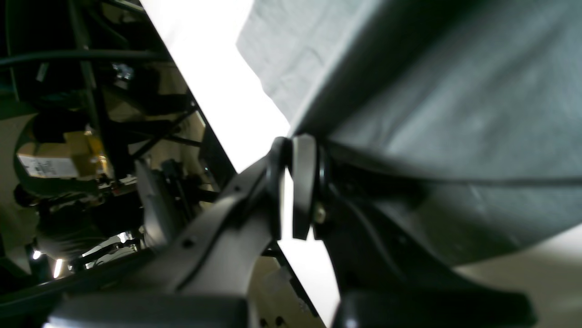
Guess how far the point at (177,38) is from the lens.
412 mm
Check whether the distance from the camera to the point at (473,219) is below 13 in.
yes
